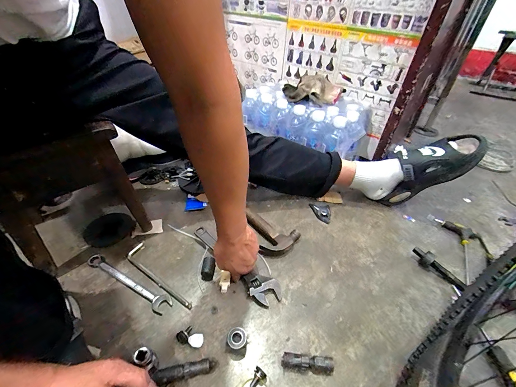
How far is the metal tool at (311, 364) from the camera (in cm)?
38.7
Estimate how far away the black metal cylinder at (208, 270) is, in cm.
51.2
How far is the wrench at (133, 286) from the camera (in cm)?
48.5
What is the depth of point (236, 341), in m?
0.384
